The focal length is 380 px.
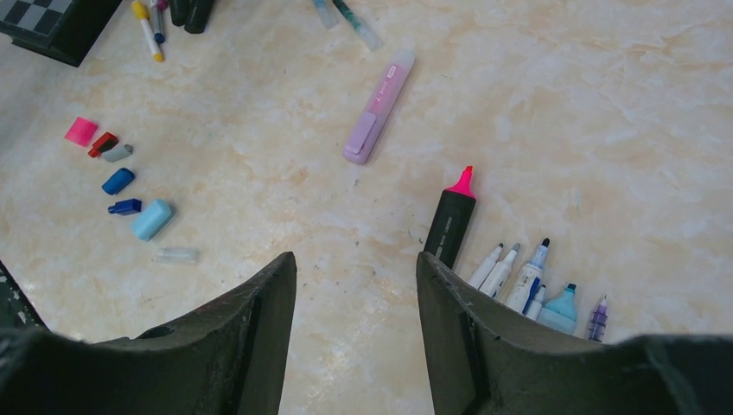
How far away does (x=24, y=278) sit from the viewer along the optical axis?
408 millimetres

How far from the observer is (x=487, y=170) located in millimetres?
311

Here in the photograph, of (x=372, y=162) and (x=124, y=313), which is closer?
(x=372, y=162)

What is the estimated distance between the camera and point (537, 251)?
0.28 meters

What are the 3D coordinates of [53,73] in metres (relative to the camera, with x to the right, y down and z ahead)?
(-0.426, -0.186, 0.502)

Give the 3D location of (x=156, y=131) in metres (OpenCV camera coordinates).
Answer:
(-0.238, -0.089, 0.421)

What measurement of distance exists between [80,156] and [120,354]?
51.5 cm

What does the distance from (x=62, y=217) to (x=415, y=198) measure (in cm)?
40.1

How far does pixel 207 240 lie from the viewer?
362mm

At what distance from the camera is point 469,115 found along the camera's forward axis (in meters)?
0.33

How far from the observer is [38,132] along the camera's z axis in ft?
1.56

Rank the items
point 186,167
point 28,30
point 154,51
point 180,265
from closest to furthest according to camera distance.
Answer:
point 180,265 → point 186,167 → point 154,51 → point 28,30

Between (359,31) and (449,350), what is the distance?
0.36 metres

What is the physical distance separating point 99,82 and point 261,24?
23.0 centimetres

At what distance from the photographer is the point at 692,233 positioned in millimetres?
260

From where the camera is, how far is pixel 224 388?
0.07m

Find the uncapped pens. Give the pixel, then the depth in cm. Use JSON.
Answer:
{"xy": [532, 281], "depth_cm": 26.5}

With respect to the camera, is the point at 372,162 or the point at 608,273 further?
the point at 372,162
